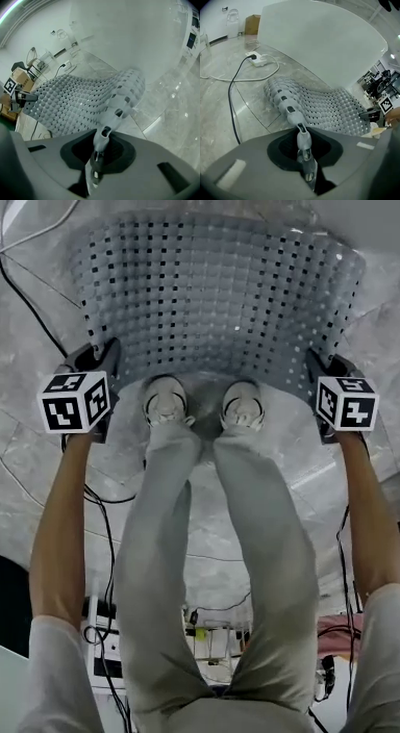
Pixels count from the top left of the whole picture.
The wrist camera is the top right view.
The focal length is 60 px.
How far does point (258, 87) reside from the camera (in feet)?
0.793

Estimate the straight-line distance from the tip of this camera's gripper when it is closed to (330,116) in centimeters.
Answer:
17.5

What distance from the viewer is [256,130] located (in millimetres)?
161

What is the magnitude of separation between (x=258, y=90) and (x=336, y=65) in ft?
1.663

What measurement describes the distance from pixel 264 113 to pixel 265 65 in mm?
333

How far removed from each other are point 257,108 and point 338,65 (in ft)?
1.765

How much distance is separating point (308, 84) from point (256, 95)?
30.4cm

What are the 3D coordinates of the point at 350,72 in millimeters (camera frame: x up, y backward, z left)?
(197, -314, -357)

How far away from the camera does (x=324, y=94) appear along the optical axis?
1.085ft

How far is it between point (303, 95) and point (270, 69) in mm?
277

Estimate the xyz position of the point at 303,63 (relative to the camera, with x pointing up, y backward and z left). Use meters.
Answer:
(0.335, -0.483, -0.031)

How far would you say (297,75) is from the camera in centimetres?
38.9

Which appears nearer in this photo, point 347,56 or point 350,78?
point 347,56

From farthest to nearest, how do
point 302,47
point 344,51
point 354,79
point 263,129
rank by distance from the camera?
point 302,47
point 354,79
point 344,51
point 263,129

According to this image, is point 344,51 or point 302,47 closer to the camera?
point 344,51

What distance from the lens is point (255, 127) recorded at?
16.6 cm

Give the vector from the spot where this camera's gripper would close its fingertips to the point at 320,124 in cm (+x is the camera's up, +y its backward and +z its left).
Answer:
(-3.7, -8.8, -6.1)

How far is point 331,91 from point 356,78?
0.739 feet

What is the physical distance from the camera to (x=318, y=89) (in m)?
0.344

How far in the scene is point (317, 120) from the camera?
20.3 centimetres

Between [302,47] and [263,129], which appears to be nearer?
[263,129]

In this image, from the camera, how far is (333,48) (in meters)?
0.288

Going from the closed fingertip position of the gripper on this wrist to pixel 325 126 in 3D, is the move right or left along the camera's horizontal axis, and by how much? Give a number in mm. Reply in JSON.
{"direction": "right", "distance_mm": 82}

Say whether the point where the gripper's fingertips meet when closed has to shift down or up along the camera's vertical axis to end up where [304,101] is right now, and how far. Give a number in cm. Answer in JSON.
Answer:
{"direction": "up", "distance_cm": 4.6}

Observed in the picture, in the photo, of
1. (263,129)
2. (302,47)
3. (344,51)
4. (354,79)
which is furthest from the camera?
(302,47)

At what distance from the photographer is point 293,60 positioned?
503 millimetres

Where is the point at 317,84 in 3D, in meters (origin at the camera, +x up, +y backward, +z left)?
(0.116, -0.424, -0.130)
